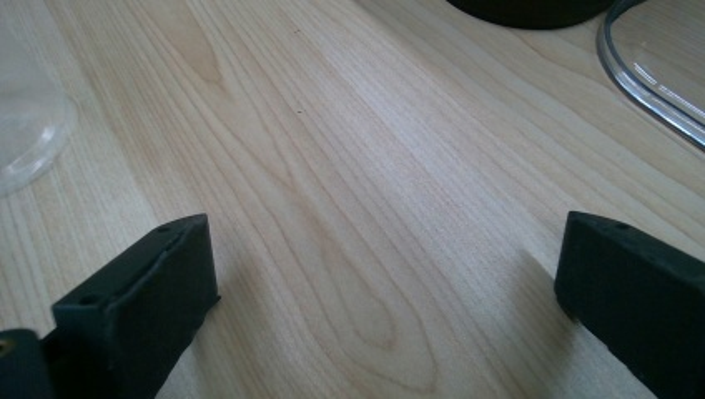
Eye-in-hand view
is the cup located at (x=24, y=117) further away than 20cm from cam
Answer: no
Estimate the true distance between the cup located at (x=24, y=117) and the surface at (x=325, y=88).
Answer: 10.2cm
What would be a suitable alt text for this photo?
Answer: Two dark gripper fingers are spread open above a pale wood-grain surface, with parts of clear and dark objects at the edges.
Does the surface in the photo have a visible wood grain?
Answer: Yes, the light surface shows a clear wood grain.
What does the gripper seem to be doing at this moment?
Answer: Hovering open over a tabletop, holding nothing
